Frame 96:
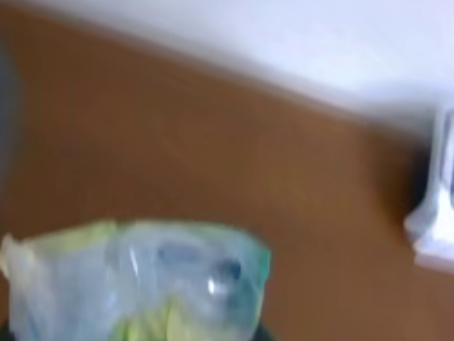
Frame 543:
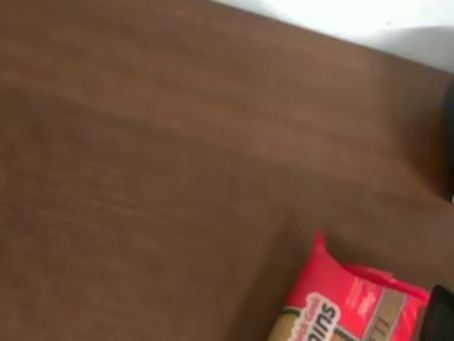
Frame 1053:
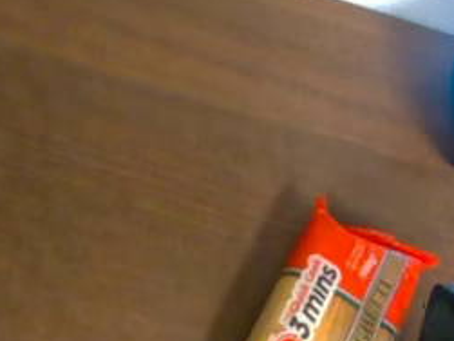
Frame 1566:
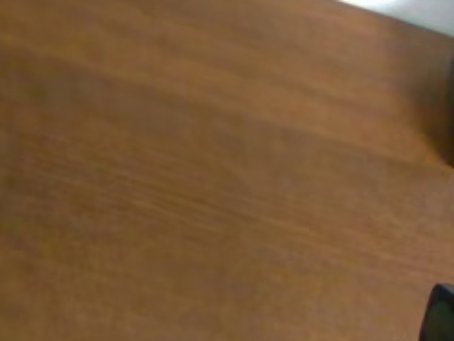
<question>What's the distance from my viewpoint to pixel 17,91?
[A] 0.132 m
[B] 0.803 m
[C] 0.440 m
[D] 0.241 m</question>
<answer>[C] 0.440 m</answer>
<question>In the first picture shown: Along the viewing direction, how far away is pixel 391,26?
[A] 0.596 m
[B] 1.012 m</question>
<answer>[A] 0.596 m</answer>
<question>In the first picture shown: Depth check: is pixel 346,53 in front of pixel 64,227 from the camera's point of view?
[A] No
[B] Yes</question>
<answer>[A] No</answer>
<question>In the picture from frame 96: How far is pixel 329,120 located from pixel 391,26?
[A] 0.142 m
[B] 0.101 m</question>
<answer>[A] 0.142 m</answer>
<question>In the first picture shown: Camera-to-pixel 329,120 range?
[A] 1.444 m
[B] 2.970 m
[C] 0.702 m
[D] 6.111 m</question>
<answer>[C] 0.702 m</answer>
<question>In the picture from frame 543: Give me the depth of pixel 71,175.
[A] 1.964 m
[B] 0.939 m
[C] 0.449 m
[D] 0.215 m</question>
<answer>[C] 0.449 m</answer>
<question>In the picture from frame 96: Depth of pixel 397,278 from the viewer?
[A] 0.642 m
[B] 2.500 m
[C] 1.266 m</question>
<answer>[A] 0.642 m</answer>
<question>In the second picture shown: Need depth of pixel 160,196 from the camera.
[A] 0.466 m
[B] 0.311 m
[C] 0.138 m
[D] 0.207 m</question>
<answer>[A] 0.466 m</answer>
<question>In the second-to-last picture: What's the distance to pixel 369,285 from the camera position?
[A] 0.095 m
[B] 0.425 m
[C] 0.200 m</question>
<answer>[B] 0.425 m</answer>
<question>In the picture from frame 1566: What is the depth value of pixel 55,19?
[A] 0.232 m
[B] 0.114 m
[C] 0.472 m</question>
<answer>[C] 0.472 m</answer>
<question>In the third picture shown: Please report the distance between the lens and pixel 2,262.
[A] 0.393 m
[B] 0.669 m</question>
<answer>[A] 0.393 m</answer>
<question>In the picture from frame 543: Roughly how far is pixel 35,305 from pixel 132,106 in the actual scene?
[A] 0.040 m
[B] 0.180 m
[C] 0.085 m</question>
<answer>[B] 0.180 m</answer>
